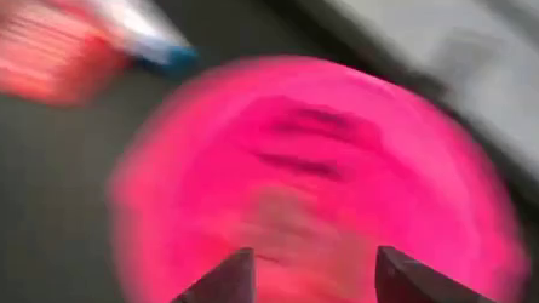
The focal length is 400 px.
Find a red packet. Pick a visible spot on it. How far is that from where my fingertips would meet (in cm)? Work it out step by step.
Where the fingertips would meet: at (314, 271), depth ≈ 10.9 cm
Red packet: at (38, 50), depth ≈ 27.2 cm
Ahead = object depth - fingertip depth = 27.2 - 10.9 = 16.3 cm
Right of the fingertips ≈ -17.7 cm
Down from the fingertips ≈ -12.5 cm
Distance = √(ahead² + right² + down²) = √(16.3² + (-17.7)² + (-12.5)²) = 27.1 cm
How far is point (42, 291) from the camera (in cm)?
24.1
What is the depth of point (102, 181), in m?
0.264
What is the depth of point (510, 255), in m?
0.291
